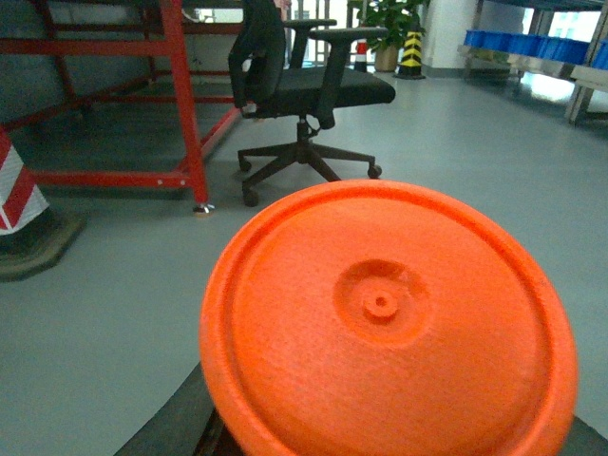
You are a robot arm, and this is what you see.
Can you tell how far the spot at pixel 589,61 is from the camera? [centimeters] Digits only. 230.0
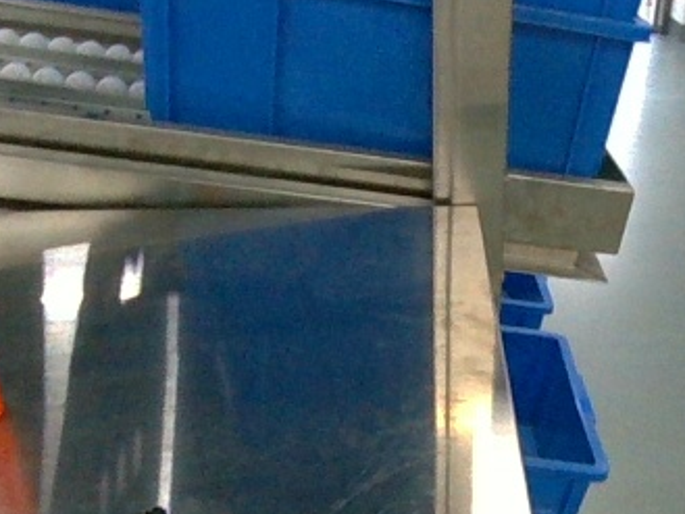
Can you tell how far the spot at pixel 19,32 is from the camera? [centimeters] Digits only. 121.7
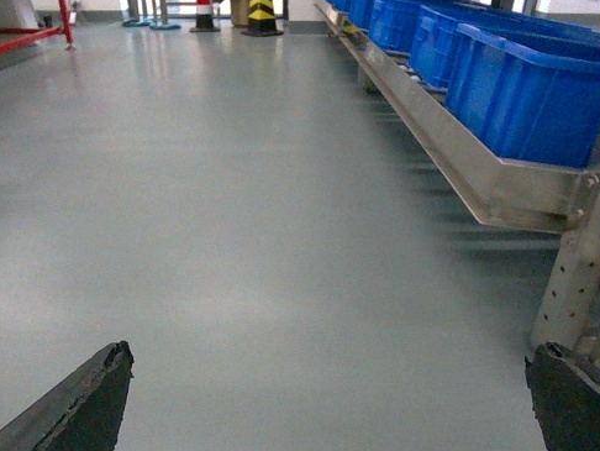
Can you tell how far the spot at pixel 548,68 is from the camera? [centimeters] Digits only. 73.0
